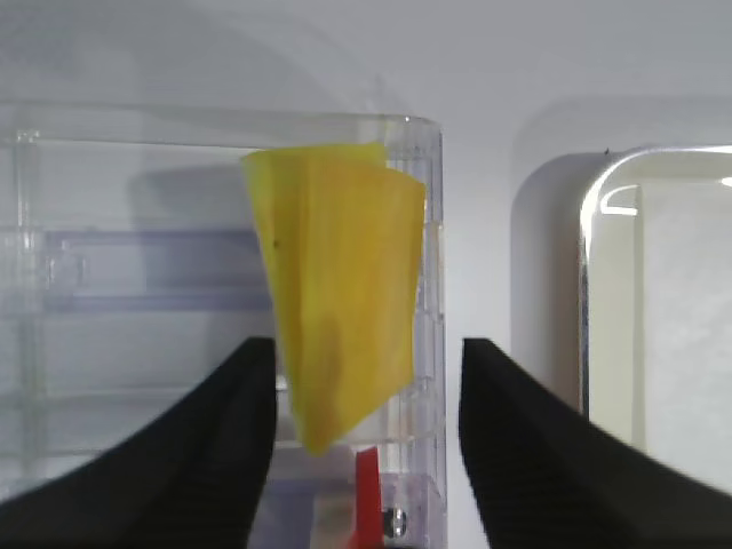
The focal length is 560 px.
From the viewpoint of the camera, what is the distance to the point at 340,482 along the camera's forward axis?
0.816ft

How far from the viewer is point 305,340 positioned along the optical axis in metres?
0.17

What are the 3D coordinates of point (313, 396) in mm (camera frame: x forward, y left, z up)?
(165, 16, -44)

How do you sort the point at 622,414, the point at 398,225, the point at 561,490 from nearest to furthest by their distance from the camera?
1. the point at 561,490
2. the point at 398,225
3. the point at 622,414

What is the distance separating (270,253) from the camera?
16.6 centimetres

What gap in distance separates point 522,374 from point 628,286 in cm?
17.1

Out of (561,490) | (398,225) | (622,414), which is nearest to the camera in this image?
(561,490)

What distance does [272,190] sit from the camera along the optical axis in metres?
0.17

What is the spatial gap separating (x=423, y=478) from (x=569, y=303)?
0.328 ft

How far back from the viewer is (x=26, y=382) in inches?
9.79

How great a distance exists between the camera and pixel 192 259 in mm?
246

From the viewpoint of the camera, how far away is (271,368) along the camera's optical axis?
11.1 cm

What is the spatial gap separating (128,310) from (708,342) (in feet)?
0.83

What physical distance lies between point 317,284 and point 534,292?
0.12 meters

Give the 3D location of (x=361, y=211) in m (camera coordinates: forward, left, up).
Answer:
(0.178, 0.002, 0.012)

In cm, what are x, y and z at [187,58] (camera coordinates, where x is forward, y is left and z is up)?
(24.7, 7.9, 8.3)

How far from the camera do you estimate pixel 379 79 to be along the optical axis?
0.25 m

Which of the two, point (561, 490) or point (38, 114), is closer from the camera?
point (561, 490)

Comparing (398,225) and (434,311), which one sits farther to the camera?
(434,311)

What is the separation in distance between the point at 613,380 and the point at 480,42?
0.16m

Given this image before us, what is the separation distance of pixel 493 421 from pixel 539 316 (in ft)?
0.53

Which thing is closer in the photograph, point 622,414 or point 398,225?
point 398,225

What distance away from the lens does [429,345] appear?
0.25 m
